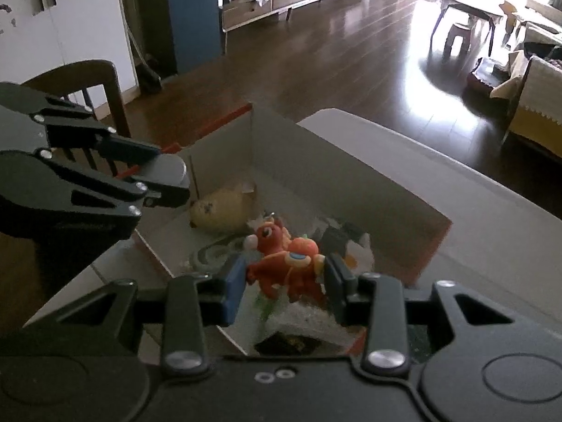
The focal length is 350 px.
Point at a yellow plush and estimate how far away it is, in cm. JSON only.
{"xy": [220, 211], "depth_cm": 37.8}
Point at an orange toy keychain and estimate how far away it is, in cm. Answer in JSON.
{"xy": [284, 258], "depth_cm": 13.3}
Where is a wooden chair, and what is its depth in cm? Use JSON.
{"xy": [81, 82], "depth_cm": 74.1}
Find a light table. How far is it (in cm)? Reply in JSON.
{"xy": [502, 224], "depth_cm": 43.0}
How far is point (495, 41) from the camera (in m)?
2.83
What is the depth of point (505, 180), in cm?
157.9
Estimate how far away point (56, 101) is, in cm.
19.9
